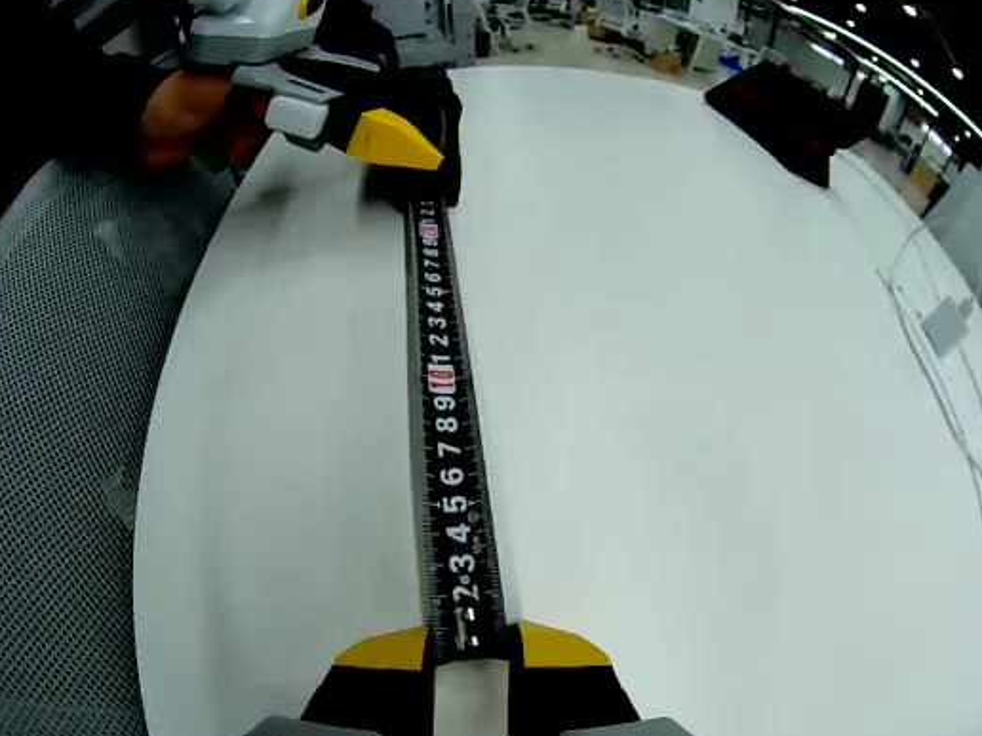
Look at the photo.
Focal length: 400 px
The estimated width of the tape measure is 2 centimetres.
